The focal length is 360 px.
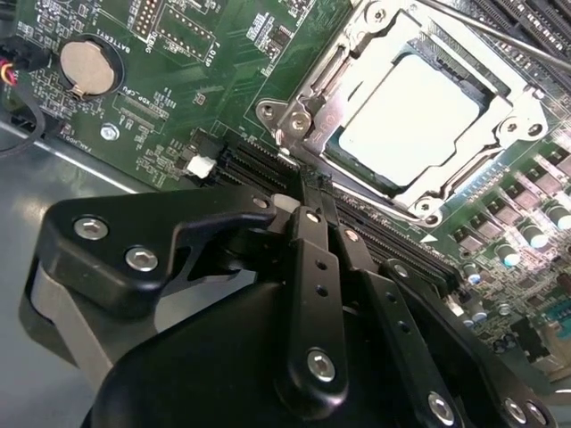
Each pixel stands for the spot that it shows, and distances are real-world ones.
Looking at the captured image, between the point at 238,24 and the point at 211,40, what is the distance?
1.2 cm

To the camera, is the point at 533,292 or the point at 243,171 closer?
the point at 243,171

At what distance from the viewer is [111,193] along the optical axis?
157 mm

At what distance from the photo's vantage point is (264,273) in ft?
0.365

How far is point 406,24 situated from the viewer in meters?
0.119

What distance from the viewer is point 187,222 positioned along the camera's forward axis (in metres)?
0.087

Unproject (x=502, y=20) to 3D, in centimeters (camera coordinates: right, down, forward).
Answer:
(7.5, -6.6, 12.0)

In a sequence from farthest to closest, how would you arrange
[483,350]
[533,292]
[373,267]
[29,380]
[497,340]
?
[29,380]
[497,340]
[533,292]
[373,267]
[483,350]

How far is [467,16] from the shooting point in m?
0.120

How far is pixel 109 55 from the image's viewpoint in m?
0.132

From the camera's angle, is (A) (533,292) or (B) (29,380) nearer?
(A) (533,292)

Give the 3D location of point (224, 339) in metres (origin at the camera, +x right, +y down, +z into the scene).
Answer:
(-0.011, 0.024, 0.067)

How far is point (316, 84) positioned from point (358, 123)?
0.022 m

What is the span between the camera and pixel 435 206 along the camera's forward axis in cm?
16.2

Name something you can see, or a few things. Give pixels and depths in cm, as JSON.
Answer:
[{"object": "cpu cover", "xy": [500, 178], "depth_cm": 15.7}]

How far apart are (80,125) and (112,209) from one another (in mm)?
97

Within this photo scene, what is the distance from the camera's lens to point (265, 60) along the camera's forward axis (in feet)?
0.438

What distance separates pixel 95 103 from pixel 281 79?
7.9cm
